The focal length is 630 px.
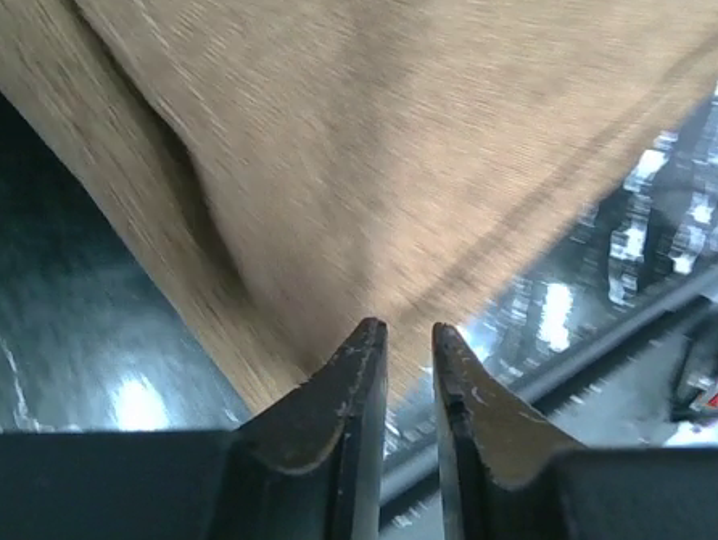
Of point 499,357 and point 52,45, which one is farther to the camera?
point 499,357

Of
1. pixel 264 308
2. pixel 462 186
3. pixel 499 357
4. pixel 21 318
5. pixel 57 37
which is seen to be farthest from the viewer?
pixel 499 357

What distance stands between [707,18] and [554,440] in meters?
0.22

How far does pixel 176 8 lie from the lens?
0.12 meters

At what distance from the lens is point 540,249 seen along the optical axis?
0.22m

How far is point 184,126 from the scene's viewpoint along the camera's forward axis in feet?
0.41

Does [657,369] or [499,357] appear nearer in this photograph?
[499,357]

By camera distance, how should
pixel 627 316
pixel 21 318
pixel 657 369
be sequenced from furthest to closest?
1. pixel 657 369
2. pixel 627 316
3. pixel 21 318

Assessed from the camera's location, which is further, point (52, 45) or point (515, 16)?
point (515, 16)

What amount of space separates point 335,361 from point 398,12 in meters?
0.08

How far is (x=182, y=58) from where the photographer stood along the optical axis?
0.12 metres

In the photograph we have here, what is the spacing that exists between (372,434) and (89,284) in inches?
2.76

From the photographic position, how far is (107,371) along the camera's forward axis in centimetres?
14.6

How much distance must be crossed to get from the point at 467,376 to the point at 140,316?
0.08 m

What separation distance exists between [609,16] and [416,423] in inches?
6.04

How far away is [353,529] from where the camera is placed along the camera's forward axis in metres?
0.07

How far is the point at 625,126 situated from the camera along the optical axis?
22.2 cm

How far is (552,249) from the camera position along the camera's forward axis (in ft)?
0.77

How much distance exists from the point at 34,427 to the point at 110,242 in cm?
4.4

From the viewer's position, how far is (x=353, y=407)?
0.09m

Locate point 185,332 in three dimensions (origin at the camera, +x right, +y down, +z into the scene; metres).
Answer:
(-0.041, 0.015, 0.154)

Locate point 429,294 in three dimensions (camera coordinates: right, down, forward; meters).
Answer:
(0.022, 0.007, 0.195)

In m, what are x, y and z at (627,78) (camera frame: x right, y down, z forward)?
(0.094, -0.067, 0.210)
